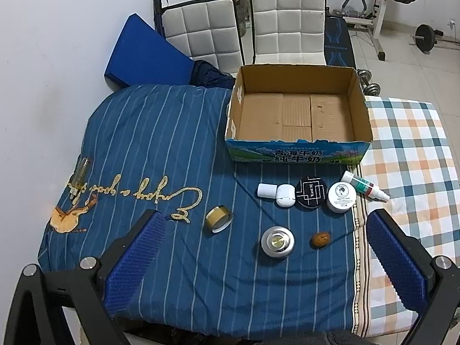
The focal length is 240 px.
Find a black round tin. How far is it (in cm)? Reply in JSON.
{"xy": [311, 192], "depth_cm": 52.0}
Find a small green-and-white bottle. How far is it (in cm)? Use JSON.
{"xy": [364, 186], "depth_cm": 51.3}
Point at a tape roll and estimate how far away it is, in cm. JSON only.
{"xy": [219, 219], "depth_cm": 48.3}
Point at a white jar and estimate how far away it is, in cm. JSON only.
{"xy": [340, 197], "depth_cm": 49.6}
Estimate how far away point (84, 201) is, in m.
0.500
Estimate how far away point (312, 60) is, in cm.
121.3
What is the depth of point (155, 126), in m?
0.630
